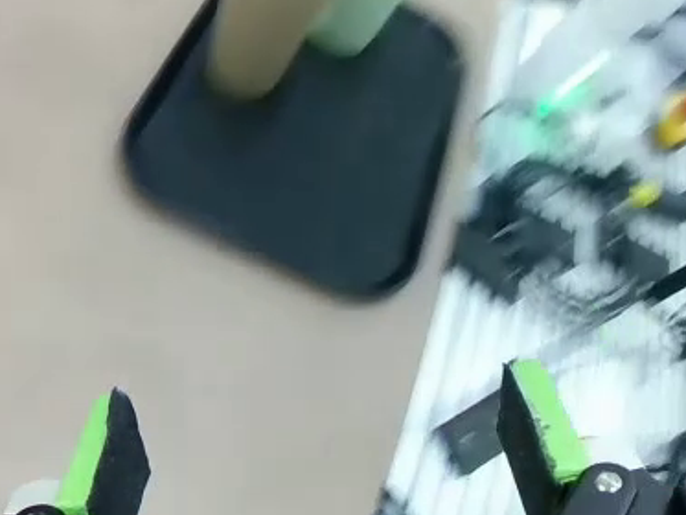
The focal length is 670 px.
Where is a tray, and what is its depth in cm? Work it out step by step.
Position in the image: (315, 175)
Endpoints: (145, 94), (439, 166)
Size in the image = sqrt((439 - 145)^2 + (166 - 94)^2) = 303 px
Physical size ≈ 27.3 cm
Distance = focal length * physical size / size in the image = 670 * 27.3 / 303 = 60.4 cm
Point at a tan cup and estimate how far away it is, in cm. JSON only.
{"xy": [269, 28], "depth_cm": 49.4}
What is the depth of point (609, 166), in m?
0.876
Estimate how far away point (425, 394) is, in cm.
66.4
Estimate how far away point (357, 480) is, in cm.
45.2
